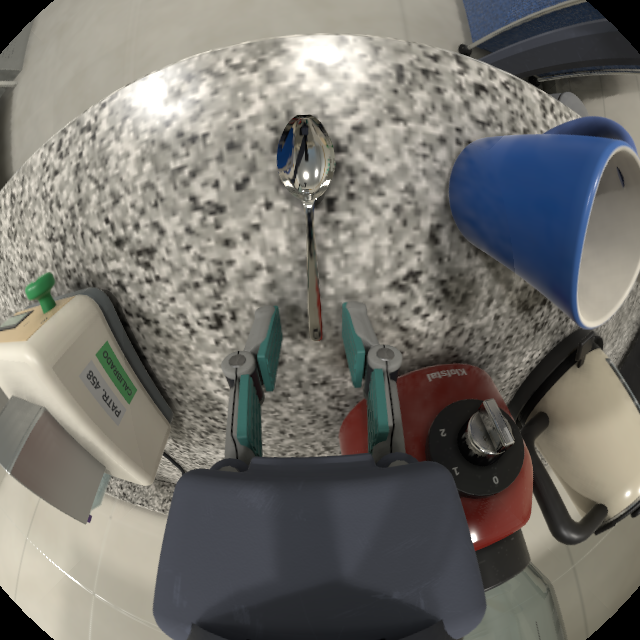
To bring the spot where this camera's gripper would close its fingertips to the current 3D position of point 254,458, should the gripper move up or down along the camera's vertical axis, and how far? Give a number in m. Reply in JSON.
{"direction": "down", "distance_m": 0.028}

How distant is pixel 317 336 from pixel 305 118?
0.133m

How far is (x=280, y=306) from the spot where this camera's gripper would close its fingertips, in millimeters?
36

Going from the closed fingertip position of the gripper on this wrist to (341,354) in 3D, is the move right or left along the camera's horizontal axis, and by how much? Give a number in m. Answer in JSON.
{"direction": "right", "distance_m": 0.021}

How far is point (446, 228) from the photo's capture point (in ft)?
0.441

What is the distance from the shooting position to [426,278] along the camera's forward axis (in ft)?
0.502

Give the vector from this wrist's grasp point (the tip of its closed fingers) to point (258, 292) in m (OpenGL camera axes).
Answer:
(-0.034, 0.026, -0.018)

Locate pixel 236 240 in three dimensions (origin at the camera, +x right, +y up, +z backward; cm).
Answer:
(-4.8, 4.6, -13.5)

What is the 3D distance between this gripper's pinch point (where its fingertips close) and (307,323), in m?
0.033

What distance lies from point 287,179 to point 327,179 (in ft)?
0.066

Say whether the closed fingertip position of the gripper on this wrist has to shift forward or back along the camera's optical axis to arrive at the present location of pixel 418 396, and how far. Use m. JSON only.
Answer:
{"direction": "forward", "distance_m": 0.029}

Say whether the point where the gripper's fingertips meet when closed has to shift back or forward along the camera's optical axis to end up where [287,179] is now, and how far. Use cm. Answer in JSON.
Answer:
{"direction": "back", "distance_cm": 2.4}

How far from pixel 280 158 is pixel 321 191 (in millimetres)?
27

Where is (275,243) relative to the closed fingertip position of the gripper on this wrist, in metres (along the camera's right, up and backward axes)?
(-0.021, 0.052, -0.001)

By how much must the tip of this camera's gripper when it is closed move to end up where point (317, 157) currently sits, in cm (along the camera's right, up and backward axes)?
(0.3, 9.2, 2.6)

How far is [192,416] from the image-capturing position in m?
0.226

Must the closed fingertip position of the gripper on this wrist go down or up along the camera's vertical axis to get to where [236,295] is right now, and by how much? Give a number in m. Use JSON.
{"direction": "up", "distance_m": 0.024}

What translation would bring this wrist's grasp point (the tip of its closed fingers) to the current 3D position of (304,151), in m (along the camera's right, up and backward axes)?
(-0.003, 0.095, 0.028)

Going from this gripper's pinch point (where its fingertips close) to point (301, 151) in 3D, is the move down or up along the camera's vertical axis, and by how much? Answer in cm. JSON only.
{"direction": "up", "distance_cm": 9.5}

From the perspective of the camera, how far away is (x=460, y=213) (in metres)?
0.114
